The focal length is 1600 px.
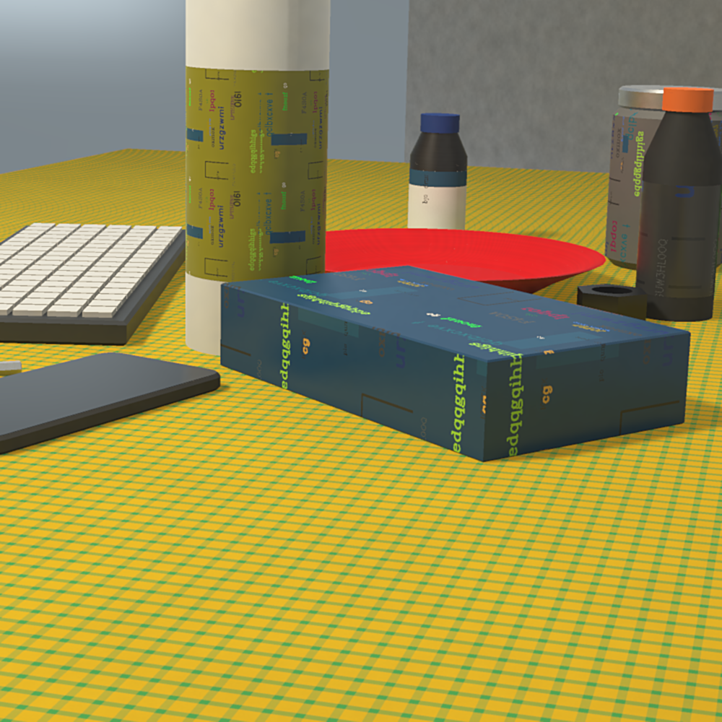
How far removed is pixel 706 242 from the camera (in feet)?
3.17

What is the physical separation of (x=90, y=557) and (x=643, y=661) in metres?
0.19

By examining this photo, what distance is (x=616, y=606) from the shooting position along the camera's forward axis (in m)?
0.51

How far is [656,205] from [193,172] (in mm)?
294

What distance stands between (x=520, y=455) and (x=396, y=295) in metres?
0.15

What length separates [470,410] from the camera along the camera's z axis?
66.6cm

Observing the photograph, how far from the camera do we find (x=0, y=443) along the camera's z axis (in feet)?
2.15

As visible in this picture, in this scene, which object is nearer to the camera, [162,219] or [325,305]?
[325,305]

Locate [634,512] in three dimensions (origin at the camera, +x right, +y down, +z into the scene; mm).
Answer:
(103, 57, 604)

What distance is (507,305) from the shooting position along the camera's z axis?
0.77 meters

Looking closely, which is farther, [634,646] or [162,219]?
[162,219]

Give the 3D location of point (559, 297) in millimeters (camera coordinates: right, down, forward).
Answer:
(130, -42, 1047)

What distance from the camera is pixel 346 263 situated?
111.8 cm

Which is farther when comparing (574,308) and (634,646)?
(574,308)

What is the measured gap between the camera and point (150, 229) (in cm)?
118.6

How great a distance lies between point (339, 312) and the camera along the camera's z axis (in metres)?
0.75

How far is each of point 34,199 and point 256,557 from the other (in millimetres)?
989
